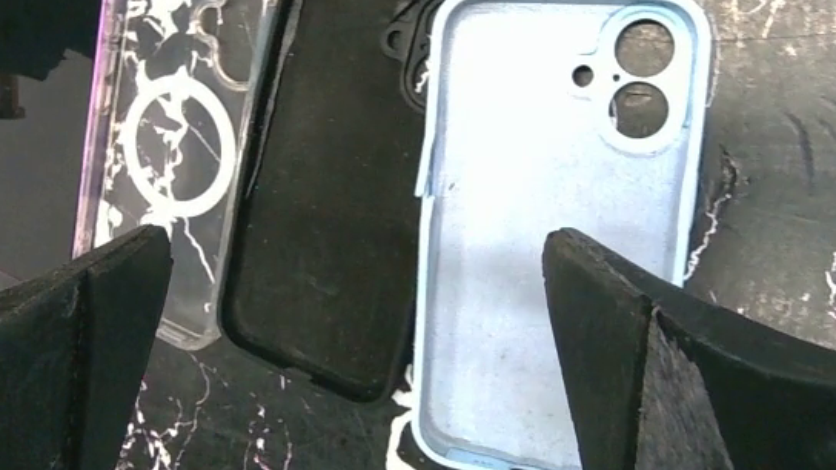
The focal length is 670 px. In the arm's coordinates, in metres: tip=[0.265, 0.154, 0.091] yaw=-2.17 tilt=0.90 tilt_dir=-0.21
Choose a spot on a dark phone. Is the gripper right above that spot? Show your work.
Dark phone: at (40, 65)
Spot straight below the gripper: (446, 209)
Error right in the picture ~ -0.186 m
Error up in the picture ~ 0.051 m
Picture right, in the arm's axes = (cos(yaw), sin(yaw)) = (cos(-2.17), sin(-2.17)) = (-0.564, -0.826)
Picture up, in the arm's axes = (-sin(yaw), cos(yaw)) = (0.826, -0.564)
Move = error right * picture right + error up * picture up = -0.186 * (-0.564, -0.826) + 0.051 * (0.826, -0.564) = (0.147, 0.125) m
Goal = tip + move = (0.265, 0.154) + (0.147, 0.125) = (0.412, 0.279) m
Distance to move = sqrt(0.147**2 + 0.125**2) = 0.193 m
Lined up (within 0.02 m)? 0.193 >= 0.02, so no
